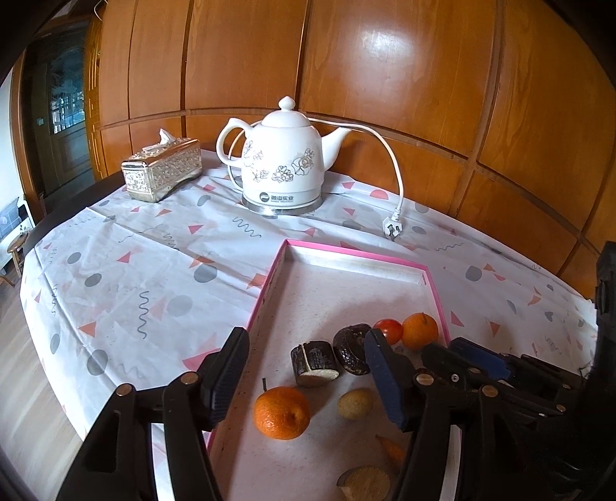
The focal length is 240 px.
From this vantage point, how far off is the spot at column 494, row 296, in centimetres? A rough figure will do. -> 29
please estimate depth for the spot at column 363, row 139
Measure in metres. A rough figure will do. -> 0.41
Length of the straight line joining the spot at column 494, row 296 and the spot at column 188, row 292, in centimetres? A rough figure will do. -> 44
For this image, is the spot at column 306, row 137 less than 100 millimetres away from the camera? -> No
